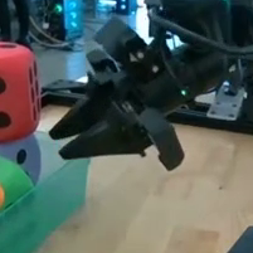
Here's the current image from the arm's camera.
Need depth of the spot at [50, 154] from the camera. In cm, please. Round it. Estimated at 48cm.
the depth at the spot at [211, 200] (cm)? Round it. The camera is 48cm from the spot at [211, 200].
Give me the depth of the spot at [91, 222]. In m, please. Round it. Its depth is about 0.45m.
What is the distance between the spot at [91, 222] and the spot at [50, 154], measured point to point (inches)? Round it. The distance is about 4in.
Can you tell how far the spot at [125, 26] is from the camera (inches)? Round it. Maybe 15in.
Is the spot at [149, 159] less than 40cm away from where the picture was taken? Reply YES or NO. NO
